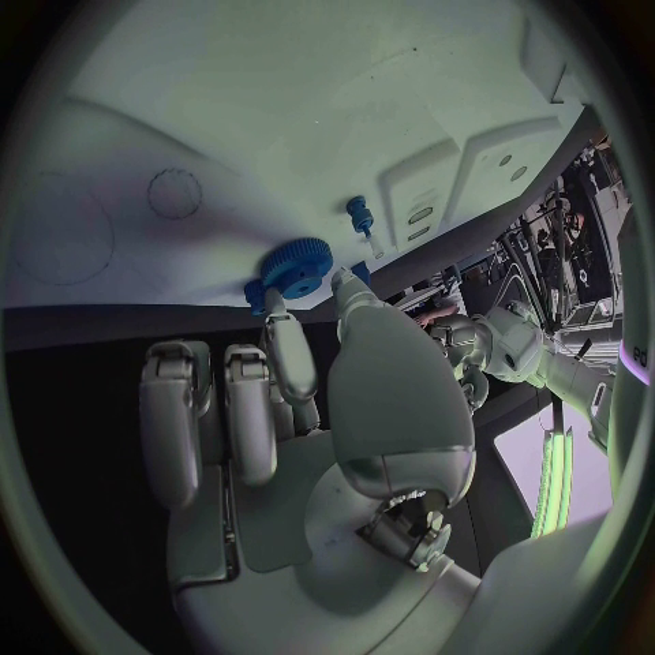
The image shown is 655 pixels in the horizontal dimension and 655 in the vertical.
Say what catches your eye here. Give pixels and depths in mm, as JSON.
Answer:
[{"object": "blue gear", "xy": [289, 266], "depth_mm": 129}]

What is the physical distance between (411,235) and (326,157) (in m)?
0.132

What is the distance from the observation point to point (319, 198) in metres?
0.096

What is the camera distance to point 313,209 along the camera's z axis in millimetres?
102

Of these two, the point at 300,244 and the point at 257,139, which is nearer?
the point at 257,139

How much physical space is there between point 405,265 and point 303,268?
0.246 metres

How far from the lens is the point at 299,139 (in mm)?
58

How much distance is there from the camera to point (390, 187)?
9.4cm

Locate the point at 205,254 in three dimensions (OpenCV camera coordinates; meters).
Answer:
(-0.070, -0.035, 0.094)

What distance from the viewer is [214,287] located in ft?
0.427

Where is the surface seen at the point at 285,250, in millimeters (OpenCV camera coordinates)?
(-25, -43, 122)

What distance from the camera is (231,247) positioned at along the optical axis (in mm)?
101

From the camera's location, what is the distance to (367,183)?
96 mm

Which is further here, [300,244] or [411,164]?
[300,244]

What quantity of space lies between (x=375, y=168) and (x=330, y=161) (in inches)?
1.17

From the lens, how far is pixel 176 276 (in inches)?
3.75

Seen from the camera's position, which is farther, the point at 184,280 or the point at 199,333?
the point at 199,333
